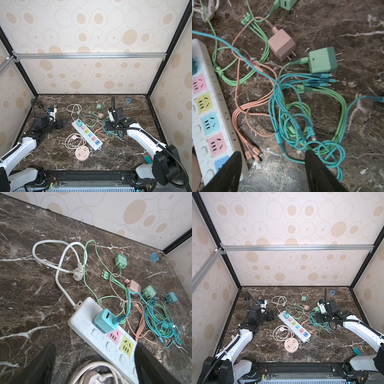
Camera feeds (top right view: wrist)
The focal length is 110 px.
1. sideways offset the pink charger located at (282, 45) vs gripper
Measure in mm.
Right by 20 mm
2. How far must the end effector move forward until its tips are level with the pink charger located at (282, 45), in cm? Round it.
17 cm
